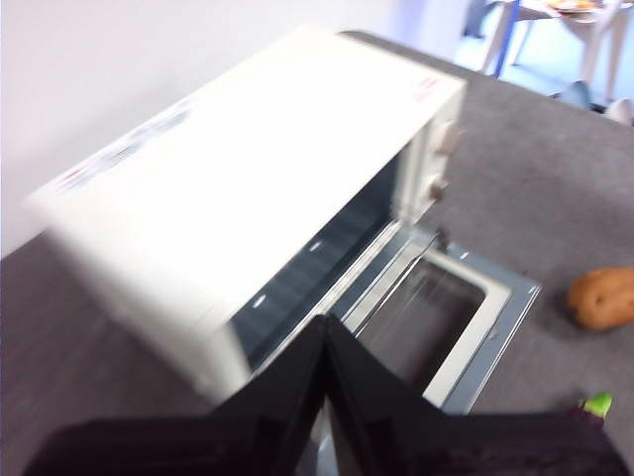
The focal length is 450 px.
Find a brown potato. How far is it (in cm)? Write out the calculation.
Location: (601, 295)
Edge pixels: (600, 269), (600, 329)
Span in pixels = 329 − 269 = 60 px
Physical span ≈ 6.4 cm
Distance from the camera = focal length × physical span ÷ span in pixels = 450 × 6.4 ÷ 60 = 48.0 cm
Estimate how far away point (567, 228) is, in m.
0.588
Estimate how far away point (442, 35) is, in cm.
137.0
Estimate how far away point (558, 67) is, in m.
2.149
